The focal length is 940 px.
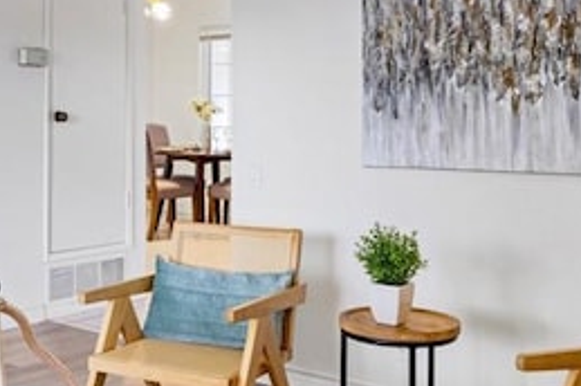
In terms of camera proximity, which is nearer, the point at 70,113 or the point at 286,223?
the point at 286,223

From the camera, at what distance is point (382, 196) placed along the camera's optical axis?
12.5 feet

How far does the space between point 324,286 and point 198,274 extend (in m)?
0.69

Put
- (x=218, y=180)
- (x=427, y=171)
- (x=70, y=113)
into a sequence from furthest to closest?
(x=218, y=180), (x=70, y=113), (x=427, y=171)

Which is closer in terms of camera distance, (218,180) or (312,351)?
(312,351)

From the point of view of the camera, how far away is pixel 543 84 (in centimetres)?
342

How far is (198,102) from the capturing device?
9.83 m

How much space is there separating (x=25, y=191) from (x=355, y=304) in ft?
6.97

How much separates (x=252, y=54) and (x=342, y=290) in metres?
1.07

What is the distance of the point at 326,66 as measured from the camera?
154 inches

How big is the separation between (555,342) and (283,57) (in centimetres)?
152

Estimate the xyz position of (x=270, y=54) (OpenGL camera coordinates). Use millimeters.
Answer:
(-88, 594, -4059)

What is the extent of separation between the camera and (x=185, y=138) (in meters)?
10.4

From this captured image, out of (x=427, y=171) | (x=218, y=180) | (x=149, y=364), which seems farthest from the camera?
(x=218, y=180)

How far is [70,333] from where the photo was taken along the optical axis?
4957 millimetres

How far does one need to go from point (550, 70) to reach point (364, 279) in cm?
107

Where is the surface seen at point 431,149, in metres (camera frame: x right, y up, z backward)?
(0.52, 0.17, -3.66)

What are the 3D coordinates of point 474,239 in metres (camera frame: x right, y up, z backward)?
(0.66, -0.16, -3.63)

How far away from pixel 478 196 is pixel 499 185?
0.09 meters

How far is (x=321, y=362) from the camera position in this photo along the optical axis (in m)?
4.02

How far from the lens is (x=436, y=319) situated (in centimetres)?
314

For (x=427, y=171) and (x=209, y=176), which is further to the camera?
(x=209, y=176)

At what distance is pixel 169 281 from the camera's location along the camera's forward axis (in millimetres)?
3487
